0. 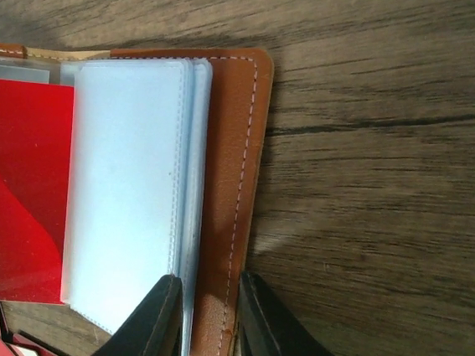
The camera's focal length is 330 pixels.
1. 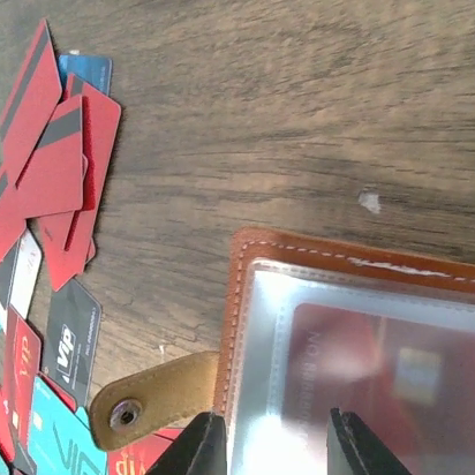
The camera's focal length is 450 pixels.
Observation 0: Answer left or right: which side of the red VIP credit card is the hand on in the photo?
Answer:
Right
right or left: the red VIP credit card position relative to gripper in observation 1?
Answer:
Right
